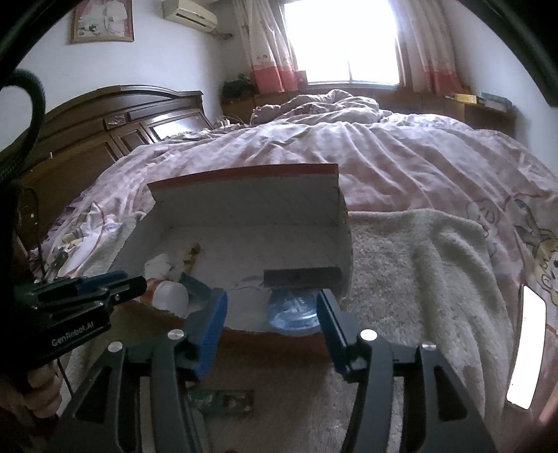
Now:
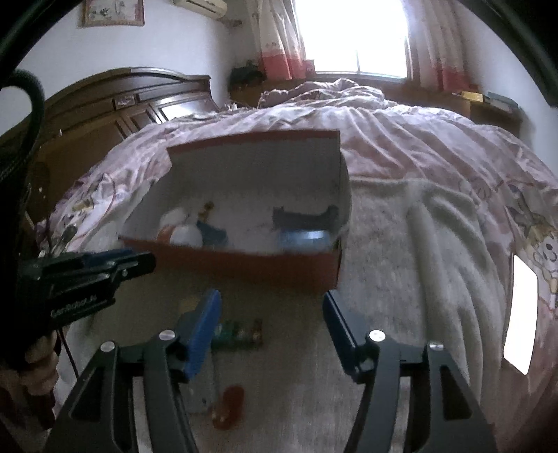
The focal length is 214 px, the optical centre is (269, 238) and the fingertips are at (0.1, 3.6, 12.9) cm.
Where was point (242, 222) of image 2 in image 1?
[231, 273]
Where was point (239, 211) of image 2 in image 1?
[227, 258]
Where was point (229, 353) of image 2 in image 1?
[222, 420]
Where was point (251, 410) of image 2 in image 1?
out of view
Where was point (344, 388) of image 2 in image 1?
out of view
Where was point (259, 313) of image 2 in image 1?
[250, 384]
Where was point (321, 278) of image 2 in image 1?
[316, 349]
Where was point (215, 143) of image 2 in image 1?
[197, 179]
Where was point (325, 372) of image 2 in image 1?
[320, 442]
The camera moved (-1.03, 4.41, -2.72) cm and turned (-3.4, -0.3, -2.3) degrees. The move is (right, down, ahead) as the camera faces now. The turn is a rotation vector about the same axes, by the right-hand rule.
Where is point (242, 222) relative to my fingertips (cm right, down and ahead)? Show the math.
Match in image 1: (231, 273)
Lens distortion: small
Without the rotation = (231, 273) rotated by (3.4, 0.3, 2.3) degrees = (231, 259)
Shift in y = 259 − 222 = 37 px
Pixels from centre = 259 − 238 = 21 px
Depth = (focal length × move down − pixels from centre × move ahead) / shift = (214 × 4.41 − 21 × (-2.72)) / 37 = (943.74 − (-57.12)) / 37 = 1000.86 / 37 = 27.1 cm
Right of the camera = (x − centre x) × depth / focal length = (242 − 269) × 27.1 / 214 = -3.4 cm
Down from the camera = (y − centre y) × depth / focal length = (222 − 238) × 27.1 / 214 = -2.0 cm
From the fingertips = (right, down, depth) − fingertips = (-3.4, -2.0, 27.1) − (0.1, 3.6, 12.9) = (-3.5, -5.6, 14.2) cm
Between the fingers? no
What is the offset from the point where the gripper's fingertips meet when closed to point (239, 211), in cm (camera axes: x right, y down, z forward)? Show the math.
Match in image 1: (227, 258)
Lens distortion: small
Without the rotation = (227, 258) rotated by (3.4, 0.3, 2.3) degrees = (228, 244)
Shift in y = 244 − 211 = 33 px
Pixels from centre = 244 − 238 = 6 px
Depth = (focal length × move down − pixels from centre × move ahead) / shift = (214 × 4.41 − 6 × (-2.72)) / 33 = (943.74 − (-16.32)) / 33 = 960.06 / 33 = 29.1 cm
Right of the camera = (x − centre x) × depth / focal length = (239 − 269) × 29.1 / 214 = -4.1 cm
Down from the camera = (y − centre y) × depth / focal length = (211 − 238) × 29.1 / 214 = -3.7 cm
From the fingertips = (right, down, depth) − fingertips = (-4.1, -3.7, 29.1) − (0.1, 3.6, 12.9) = (-4.2, -7.3, 16.2) cm
Between the fingers? no
